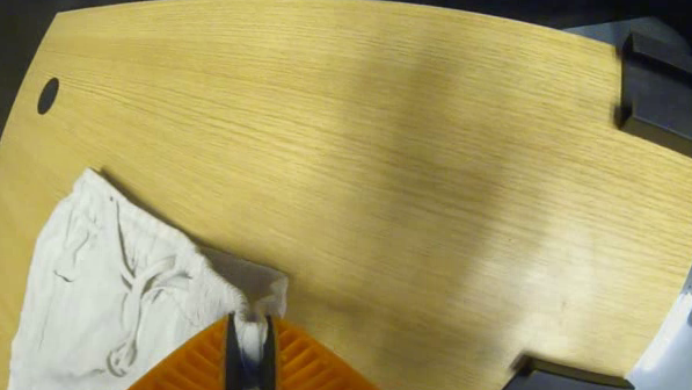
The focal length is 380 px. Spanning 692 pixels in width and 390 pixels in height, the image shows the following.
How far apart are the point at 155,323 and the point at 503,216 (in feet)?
0.740

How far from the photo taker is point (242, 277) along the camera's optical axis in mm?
202

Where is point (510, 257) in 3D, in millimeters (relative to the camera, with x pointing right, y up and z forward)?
(89, -37, 181)

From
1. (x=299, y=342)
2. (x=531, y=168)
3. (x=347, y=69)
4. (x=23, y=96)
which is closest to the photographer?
(x=299, y=342)

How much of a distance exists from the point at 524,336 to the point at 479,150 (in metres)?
0.116

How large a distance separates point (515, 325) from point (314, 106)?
0.620 feet

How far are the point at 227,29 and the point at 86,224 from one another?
22.3 cm

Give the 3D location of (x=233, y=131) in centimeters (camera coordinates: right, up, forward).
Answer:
(-7.6, 4.9, 24.2)

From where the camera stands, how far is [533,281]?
17.5cm

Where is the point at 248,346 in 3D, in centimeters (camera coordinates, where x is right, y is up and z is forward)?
(-3.2, -6.4, 12.3)

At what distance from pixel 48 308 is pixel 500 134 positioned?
41.4cm

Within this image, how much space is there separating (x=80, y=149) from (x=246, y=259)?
0.765 feet

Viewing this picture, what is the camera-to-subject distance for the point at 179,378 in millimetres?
90

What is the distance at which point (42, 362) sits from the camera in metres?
0.255

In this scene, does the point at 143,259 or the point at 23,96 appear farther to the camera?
the point at 23,96

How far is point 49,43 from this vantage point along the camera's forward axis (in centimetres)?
37.6

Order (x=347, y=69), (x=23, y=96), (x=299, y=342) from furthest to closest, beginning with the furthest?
(x=23, y=96) → (x=347, y=69) → (x=299, y=342)

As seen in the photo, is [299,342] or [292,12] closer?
[299,342]

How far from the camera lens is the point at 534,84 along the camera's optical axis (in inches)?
7.46

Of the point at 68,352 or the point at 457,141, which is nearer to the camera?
the point at 457,141

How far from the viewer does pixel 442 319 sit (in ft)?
0.608

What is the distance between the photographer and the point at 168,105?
0.873 ft

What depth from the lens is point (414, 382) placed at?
18.2 centimetres
